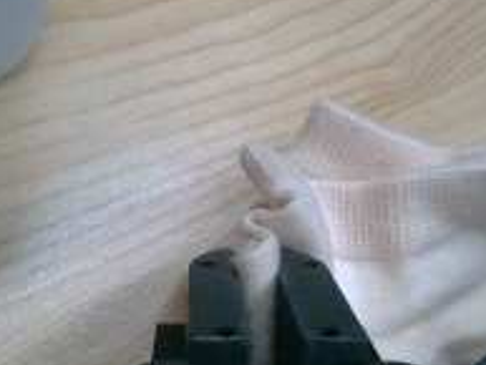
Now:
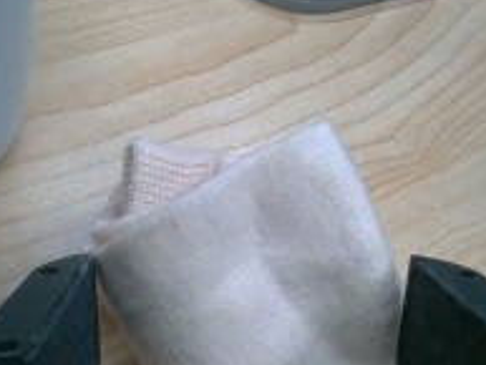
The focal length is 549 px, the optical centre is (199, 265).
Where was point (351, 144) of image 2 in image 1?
[352, 67]
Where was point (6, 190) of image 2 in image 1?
[28, 92]
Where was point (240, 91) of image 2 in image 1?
[247, 11]
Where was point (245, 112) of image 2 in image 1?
[253, 30]
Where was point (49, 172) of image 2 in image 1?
[69, 77]
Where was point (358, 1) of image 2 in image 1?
out of view
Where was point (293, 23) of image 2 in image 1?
out of view
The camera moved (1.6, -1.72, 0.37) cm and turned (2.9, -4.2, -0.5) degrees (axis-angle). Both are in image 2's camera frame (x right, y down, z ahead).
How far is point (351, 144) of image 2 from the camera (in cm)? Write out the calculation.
Match in image 1: (352, 67)
Lens distortion: small
Without the rotation = (352, 67) rotated by (-2.9, 4.2, 0.5) degrees = (395, 95)
Parallax in y = 95 - 144 = -49 px
Pixels from centre = 95 - 265 = -170 px
Depth = (focal length * move down - pixels from centre * move ahead) / parallax = (549 * (-1.72) - (-170) * 0.37) / (-49) = (-944.28 - (-62.9)) / (-49) = -881.38 / (-49) = 18.0 cm
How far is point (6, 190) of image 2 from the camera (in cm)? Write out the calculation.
Match in image 1: (28, 92)
Lens distortion: small
Without the rotation = (28, 92) rotated by (-2.9, 4.2, 0.5) degrees = (75, 124)
Parallax in x = 75 - 6 = 69 px
Pixels from centre = 75 - 199 = -124 px
Depth = (focal length * move right - pixels from centre * move ahead) / parallax = (549 * 1.6 - (-124) * 0.37) / 69 = (878.4 - (-45.88)) / 69 = 924.28 / 69 = 13.4 cm
